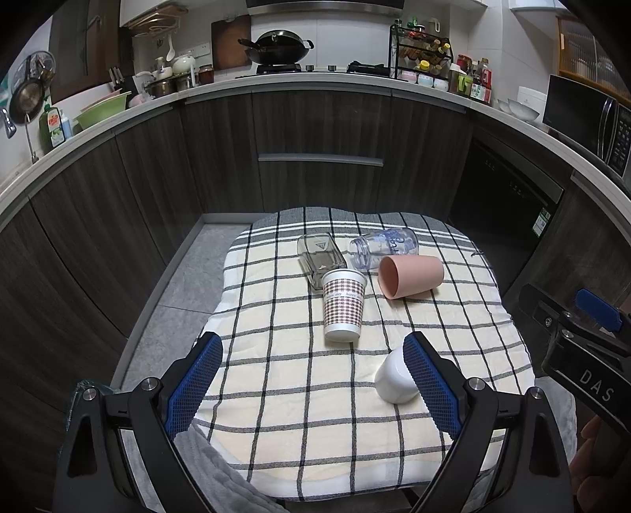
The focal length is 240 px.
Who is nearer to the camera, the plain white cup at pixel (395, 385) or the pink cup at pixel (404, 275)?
Pretty sure it's the plain white cup.
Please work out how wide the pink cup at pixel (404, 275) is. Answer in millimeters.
67 millimeters
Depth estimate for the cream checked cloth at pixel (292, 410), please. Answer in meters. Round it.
I'd estimate 0.28 meters.
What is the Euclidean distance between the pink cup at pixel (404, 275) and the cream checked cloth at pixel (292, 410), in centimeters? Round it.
Roughly 26 centimeters.
